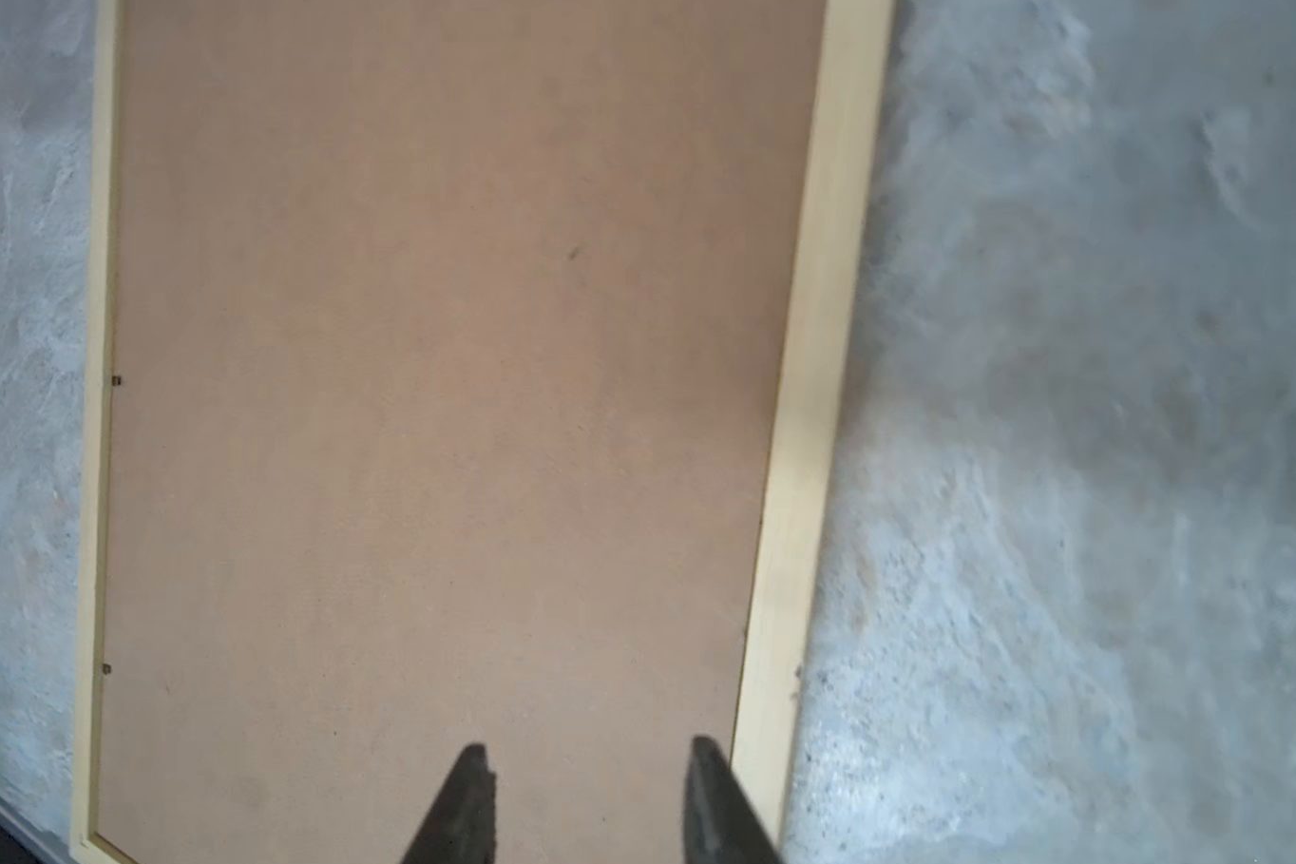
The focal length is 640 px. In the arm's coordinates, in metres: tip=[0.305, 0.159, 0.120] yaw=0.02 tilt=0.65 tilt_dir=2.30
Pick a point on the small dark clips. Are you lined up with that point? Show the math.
Small dark clips: at (115, 381)
Where the gripper would land if lowered vertically: (739, 597)
Offset right in the picture ≈ -0.307 m
Offset up in the picture ≈ 0.069 m
Picture right, in the arm's axes = (cos(yaw), sin(yaw)) = (cos(0.02), sin(0.02)) = (1.000, 0.020)
Picture up, in the arm's axes = (-sin(yaw), cos(yaw)) = (-0.020, 1.000)
Move = offset right × picture right + offset up × picture up = -0.307 × (1.000, 0.020) + 0.069 × (-0.020, 1.000) = (-0.308, 0.063) m
Goal = tip + move = (0.305, 0.159) + (-0.308, 0.063) = (-0.003, 0.222) m
Distance to move = √((-0.308)² + 0.063²) = 0.314 m
Lined up (within 0.02 m)? 0.314 ≥ 0.02, so no
